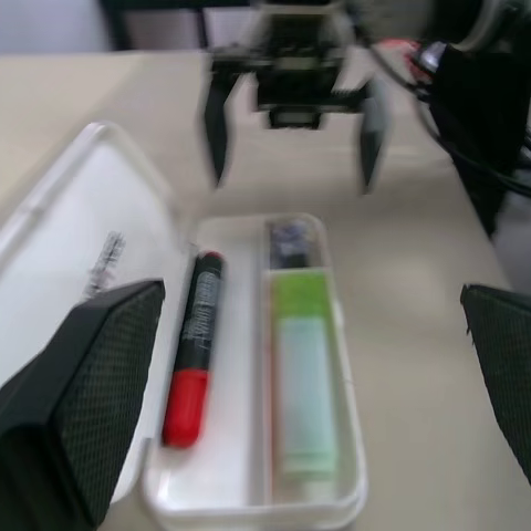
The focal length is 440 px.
If a bug swapped left and right in a detector, which object would it wrongly call the left one, the red marker at (180,428) or the green highlighter at (305,430)?
=> the green highlighter
Would you need to add to the red marker at (180,428)'s x-coordinate to reach the centre's x?
=> yes
